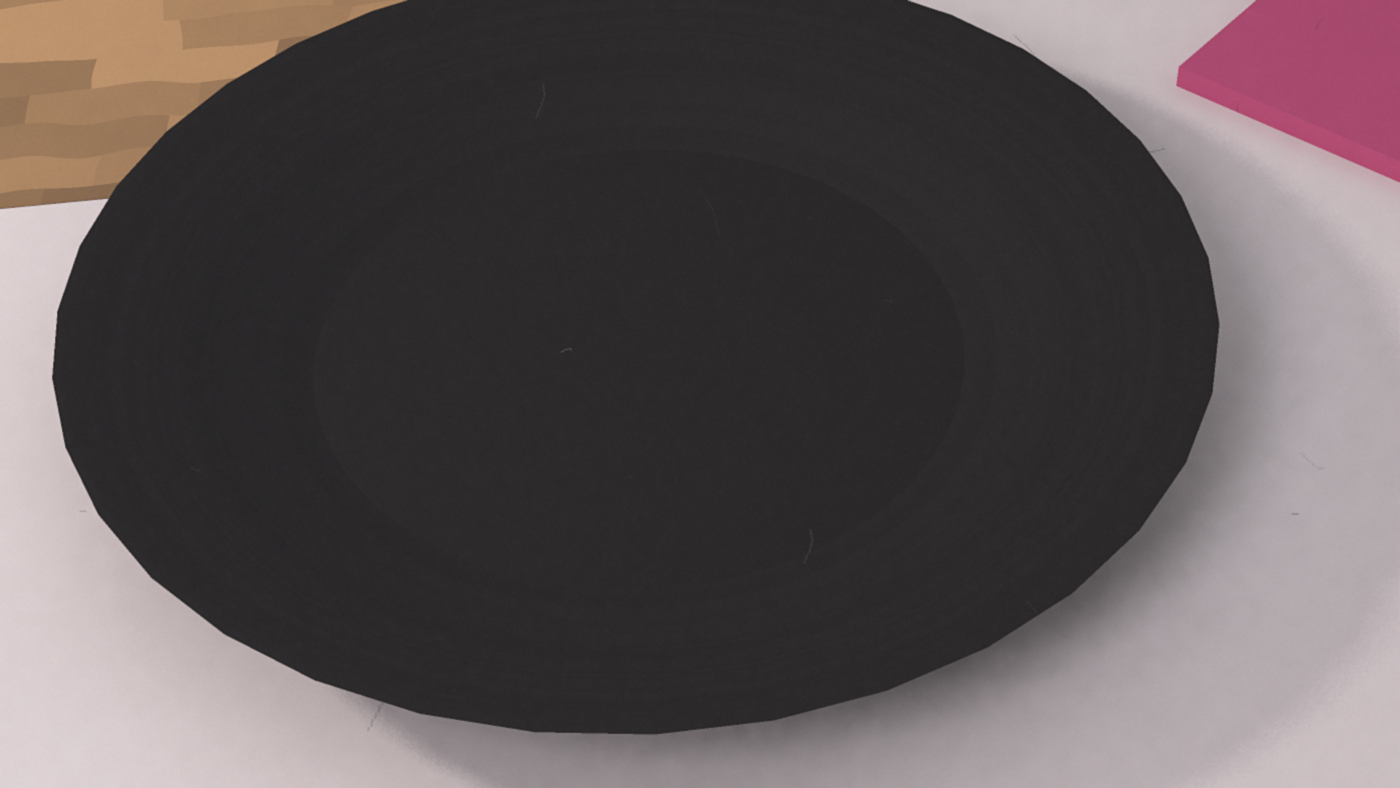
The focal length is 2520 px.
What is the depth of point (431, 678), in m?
0.507
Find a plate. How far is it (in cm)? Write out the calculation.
Pixel: (635, 355)
Endpoints: (53, 367), (1214, 367)
Span in the image = 1214 - 53 = 1161 px
Physical span ≈ 26.3 cm
Distance from the camera = focal length * physical span / span in the image = 2520 * 26.3 / 1161 = 57.1 cm
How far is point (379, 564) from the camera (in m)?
0.548
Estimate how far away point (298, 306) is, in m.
0.614
